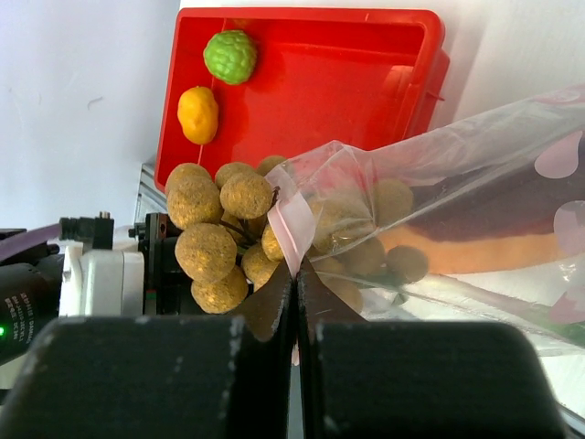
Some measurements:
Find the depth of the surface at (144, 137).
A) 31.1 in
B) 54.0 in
A
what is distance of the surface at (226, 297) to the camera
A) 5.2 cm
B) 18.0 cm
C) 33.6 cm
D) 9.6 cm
B
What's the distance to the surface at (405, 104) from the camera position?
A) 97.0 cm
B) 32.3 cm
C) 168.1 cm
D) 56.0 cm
B
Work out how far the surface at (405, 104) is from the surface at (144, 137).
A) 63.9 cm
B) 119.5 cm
A
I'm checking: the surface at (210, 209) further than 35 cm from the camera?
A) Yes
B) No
B
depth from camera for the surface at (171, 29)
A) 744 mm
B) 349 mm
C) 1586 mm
A
